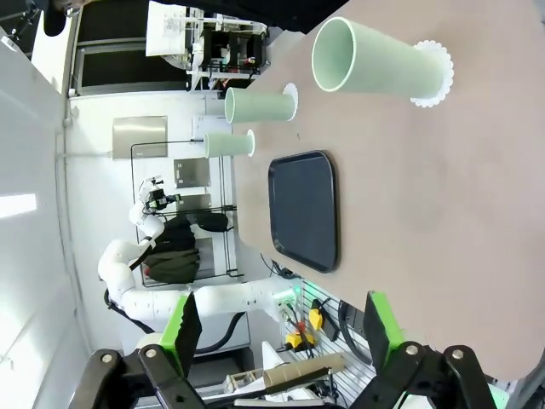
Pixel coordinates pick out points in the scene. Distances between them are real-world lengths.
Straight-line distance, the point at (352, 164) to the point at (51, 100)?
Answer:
About 4.530 m, straight-line.
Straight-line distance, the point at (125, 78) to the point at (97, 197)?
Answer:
About 1.896 m, straight-line.
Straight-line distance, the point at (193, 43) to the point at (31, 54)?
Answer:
About 2.820 m, straight-line.
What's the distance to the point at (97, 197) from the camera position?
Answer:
Roughly 4.055 m.
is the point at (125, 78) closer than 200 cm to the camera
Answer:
No.
